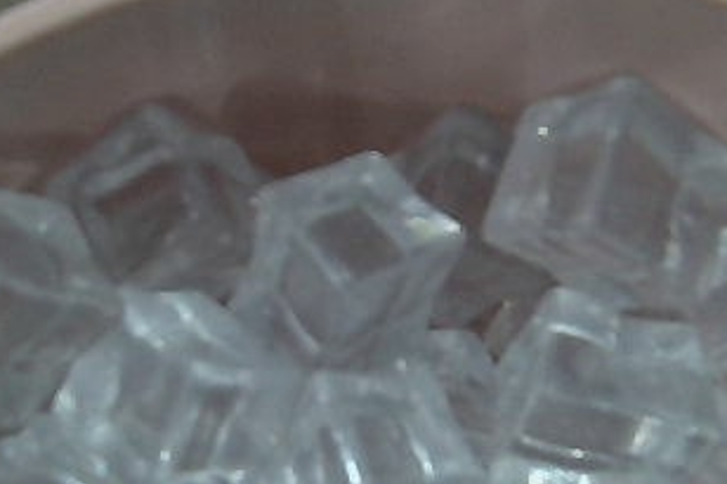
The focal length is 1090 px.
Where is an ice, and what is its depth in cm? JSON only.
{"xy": [617, 194], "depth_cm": 14.5}
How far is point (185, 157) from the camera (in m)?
0.142
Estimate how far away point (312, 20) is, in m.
0.139
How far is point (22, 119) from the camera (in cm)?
13.3
